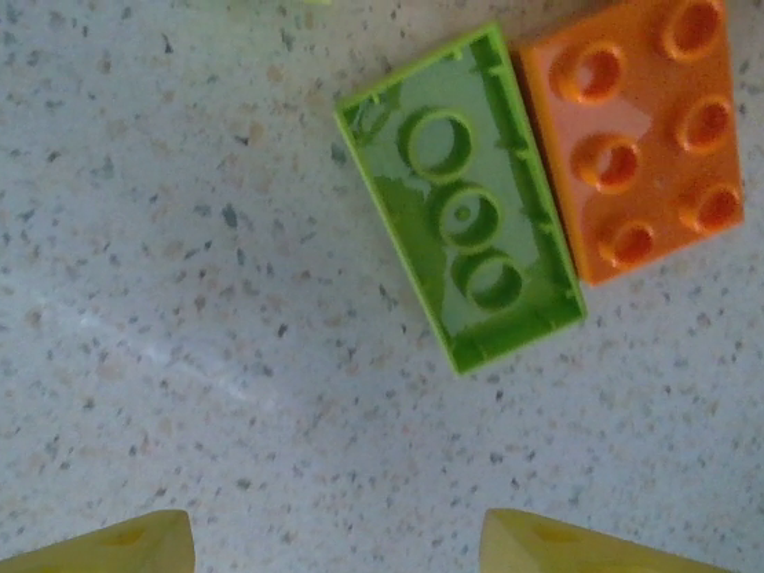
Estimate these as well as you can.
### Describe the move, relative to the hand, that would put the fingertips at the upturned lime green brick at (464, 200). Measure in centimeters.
2.6 centimeters to the right, 4.9 centimeters up, 4.0 centimeters forward

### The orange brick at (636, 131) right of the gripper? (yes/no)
yes

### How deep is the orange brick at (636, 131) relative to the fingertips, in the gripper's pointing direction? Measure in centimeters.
about 3.4 centimeters

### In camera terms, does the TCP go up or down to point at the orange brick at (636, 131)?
up

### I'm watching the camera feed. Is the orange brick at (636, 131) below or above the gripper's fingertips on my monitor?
above

